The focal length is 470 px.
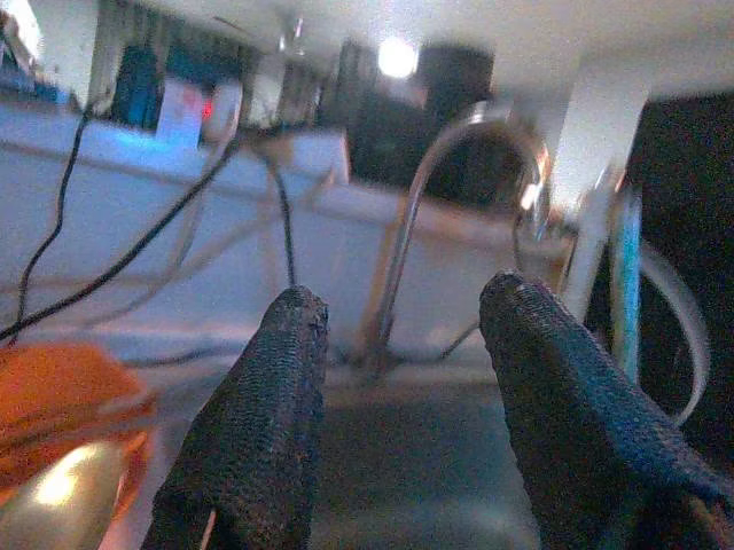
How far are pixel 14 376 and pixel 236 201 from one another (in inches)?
9.44

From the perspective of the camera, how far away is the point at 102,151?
400 mm

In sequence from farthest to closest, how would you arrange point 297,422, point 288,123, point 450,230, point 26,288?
1. point 450,230
2. point 288,123
3. point 26,288
4. point 297,422

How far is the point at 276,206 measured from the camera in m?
0.49

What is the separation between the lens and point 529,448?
0.08m

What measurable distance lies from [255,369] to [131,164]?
41.3 cm

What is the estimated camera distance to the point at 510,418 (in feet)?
0.28

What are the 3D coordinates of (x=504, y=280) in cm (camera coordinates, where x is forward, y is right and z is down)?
(9.9, 3.0, 0.0)

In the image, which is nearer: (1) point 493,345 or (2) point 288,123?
(1) point 493,345

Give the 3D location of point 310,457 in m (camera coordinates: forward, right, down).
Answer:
(0.071, -0.009, 0.028)

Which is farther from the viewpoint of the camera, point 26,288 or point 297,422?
point 26,288

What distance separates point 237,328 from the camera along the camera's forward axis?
0.52m

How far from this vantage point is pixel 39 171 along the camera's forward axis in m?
0.38

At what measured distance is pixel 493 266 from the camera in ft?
2.13

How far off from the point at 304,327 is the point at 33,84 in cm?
38.2

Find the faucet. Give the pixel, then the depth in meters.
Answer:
(404, 235), 0.529 meters

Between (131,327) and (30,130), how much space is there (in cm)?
19.5

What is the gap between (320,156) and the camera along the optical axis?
0.47m
